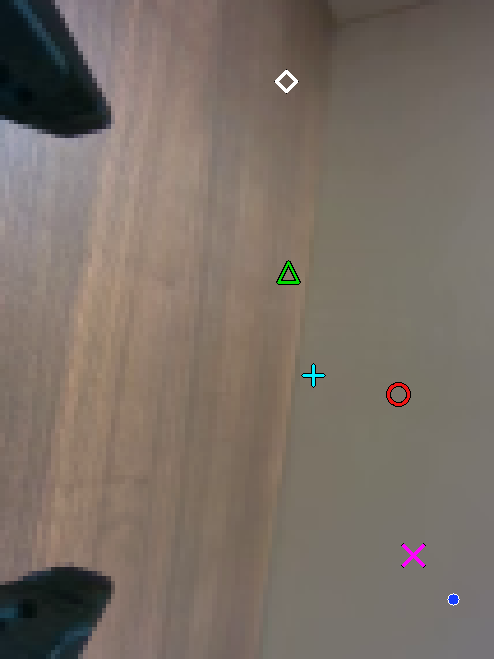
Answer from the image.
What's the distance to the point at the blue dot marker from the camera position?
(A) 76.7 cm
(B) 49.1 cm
B
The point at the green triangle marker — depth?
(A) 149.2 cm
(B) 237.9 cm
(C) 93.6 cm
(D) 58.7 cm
D
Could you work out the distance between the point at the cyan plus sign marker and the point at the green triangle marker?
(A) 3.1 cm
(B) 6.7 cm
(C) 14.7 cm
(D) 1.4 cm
C
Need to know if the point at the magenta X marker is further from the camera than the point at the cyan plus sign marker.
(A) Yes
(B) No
B
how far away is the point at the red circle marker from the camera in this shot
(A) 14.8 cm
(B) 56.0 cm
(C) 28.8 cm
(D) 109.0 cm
B
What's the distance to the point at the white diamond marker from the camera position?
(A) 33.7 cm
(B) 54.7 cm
B
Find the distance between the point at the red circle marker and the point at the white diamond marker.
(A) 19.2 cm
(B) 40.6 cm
B
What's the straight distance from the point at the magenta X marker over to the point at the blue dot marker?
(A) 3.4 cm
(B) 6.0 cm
B
